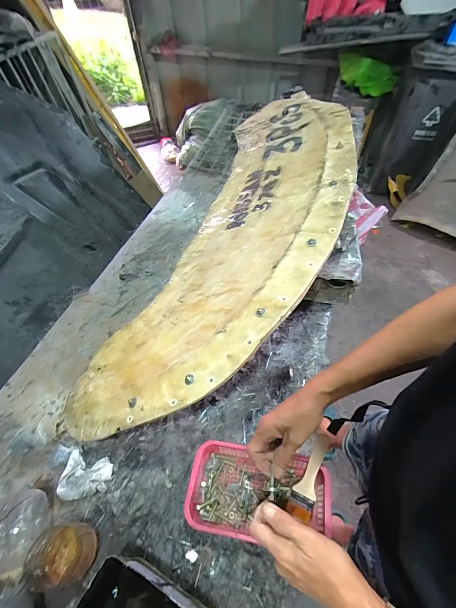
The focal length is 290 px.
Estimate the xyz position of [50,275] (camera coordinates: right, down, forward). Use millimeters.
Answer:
(-844, -135, 1387)

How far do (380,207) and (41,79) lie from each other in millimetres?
1805

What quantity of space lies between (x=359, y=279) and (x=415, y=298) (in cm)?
136.6

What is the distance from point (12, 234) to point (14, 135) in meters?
0.493

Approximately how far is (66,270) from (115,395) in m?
1.140

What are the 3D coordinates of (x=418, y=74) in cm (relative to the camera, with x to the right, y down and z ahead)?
(112.9, -135.7, 172.6)

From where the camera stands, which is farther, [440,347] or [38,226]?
[38,226]

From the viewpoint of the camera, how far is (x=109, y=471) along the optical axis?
56.6 centimetres

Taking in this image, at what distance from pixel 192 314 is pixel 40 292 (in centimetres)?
109.2

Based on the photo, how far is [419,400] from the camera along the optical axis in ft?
1.094

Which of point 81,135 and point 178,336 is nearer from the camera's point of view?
point 178,336

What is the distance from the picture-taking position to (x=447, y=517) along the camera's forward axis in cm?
26.9

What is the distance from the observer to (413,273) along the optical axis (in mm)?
1877

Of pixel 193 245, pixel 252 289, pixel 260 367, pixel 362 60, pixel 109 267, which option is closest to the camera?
pixel 252 289

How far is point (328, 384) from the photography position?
388 millimetres

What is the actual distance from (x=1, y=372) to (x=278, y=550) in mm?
1221

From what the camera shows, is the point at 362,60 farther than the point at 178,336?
Yes

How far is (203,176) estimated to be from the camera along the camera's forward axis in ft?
3.718

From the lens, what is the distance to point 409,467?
32.2cm

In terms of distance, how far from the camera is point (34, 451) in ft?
1.967

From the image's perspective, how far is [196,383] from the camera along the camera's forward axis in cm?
47.4

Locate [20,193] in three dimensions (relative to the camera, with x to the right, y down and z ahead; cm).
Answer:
(-94.7, -50.5, 133.2)

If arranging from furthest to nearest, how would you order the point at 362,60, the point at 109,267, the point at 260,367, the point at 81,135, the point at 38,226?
the point at 362,60, the point at 81,135, the point at 38,226, the point at 109,267, the point at 260,367
